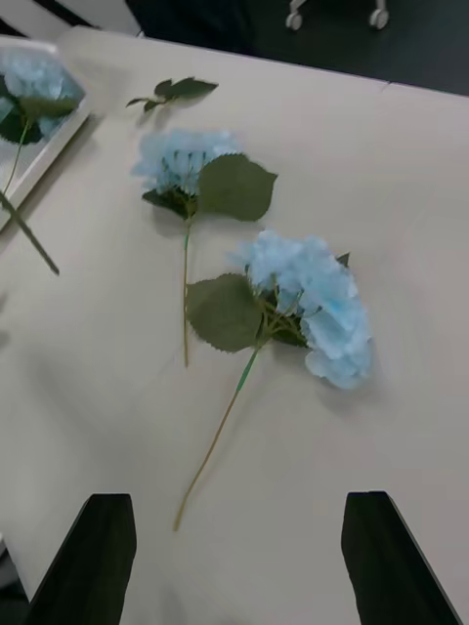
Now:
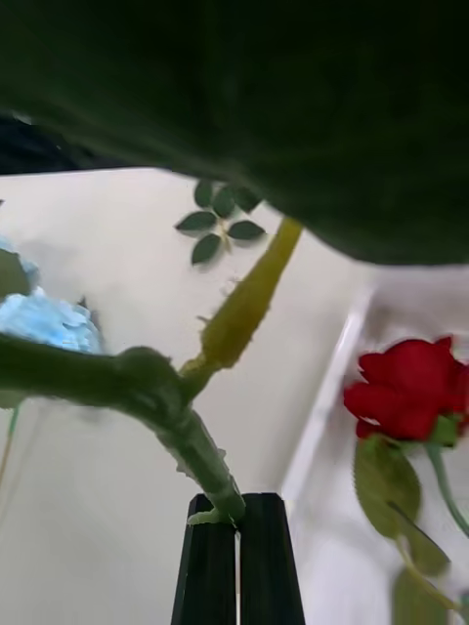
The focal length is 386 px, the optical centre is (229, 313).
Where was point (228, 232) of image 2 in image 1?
out of view
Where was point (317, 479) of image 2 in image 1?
out of view
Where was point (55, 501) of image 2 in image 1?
[281, 485]
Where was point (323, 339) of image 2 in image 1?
out of view
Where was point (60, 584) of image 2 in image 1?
[283, 578]
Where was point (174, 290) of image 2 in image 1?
out of view
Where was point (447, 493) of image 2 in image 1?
out of view
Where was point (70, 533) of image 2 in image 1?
[301, 530]
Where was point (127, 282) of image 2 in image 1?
[406, 252]
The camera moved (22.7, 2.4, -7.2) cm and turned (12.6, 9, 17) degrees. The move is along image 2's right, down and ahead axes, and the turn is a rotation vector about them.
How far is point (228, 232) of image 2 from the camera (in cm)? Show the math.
Match in image 1: out of view, so can't triangulate
Depth by eye ≈ 43.7 cm
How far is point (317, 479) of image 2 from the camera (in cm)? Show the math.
Match in image 1: out of view, so can't triangulate
Depth by eye ≈ 28.0 cm
